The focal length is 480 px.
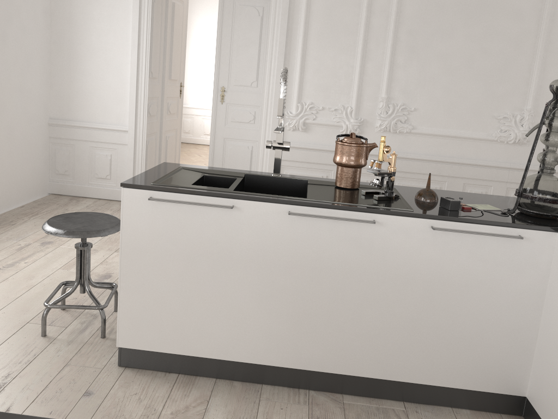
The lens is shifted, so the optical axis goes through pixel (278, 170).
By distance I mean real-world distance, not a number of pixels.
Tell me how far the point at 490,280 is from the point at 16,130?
14.1 ft

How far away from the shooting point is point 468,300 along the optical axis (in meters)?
2.10

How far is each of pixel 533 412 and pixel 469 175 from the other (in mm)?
3089

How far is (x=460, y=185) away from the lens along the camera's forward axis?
194 inches

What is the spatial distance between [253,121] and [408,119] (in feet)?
5.70

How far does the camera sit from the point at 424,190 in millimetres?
2330

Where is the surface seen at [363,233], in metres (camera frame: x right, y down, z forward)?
(0.36, 0.27, 2.08)

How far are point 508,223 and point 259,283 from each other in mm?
1098

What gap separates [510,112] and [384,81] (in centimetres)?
128

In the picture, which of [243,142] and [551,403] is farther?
[243,142]

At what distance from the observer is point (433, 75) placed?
4777 millimetres

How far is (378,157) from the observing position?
2279 mm

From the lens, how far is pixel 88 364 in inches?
89.3

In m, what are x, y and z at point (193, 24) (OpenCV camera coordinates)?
(-1.78, -3.02, 9.98)

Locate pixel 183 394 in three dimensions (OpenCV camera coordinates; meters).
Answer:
(-0.42, 0.98, 2.12)

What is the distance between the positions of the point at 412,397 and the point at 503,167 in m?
3.29

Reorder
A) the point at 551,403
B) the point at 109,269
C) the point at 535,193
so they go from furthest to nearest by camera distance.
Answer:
the point at 109,269, the point at 535,193, the point at 551,403

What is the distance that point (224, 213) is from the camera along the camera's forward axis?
2.11m

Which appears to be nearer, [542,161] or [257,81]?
[542,161]

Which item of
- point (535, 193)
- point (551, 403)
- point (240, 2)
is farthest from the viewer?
point (240, 2)

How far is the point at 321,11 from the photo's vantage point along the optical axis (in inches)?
187

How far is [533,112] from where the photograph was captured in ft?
15.6

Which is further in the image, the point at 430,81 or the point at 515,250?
the point at 430,81
